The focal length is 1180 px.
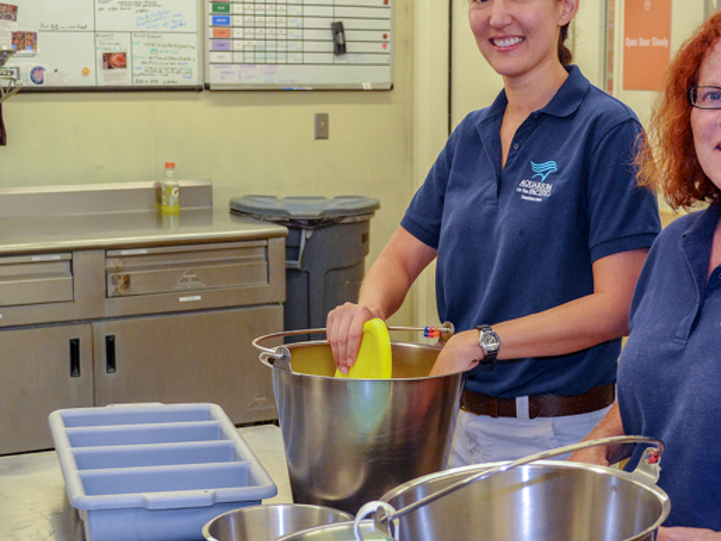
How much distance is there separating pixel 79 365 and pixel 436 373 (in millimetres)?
2752

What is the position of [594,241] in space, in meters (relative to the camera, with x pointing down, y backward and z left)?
(-0.04, -1.78, -0.36)

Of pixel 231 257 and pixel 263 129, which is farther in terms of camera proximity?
pixel 263 129

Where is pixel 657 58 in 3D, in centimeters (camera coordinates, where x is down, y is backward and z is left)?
(-78, -424, -108)

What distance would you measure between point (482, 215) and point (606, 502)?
33.8 inches

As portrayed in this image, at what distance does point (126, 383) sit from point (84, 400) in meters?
0.16

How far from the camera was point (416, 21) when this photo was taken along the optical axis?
5293mm

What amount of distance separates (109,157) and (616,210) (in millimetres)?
3421

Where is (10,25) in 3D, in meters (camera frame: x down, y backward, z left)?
(-0.93, -4.63, 1.32)

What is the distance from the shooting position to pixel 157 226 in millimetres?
4501

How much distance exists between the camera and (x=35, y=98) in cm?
472

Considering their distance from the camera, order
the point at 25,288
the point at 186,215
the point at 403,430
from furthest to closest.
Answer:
the point at 186,215
the point at 25,288
the point at 403,430

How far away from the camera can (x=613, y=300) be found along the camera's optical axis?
1.74 metres

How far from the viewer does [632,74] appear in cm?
437

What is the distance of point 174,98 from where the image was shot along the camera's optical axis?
4.97m

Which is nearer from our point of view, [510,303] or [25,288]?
[510,303]

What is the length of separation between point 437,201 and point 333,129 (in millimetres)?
3193

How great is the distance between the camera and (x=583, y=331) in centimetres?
173

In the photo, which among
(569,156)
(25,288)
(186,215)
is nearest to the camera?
(569,156)

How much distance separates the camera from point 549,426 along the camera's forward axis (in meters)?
1.87

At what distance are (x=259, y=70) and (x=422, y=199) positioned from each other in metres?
3.07

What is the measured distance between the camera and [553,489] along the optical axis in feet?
3.82

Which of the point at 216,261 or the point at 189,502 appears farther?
the point at 216,261
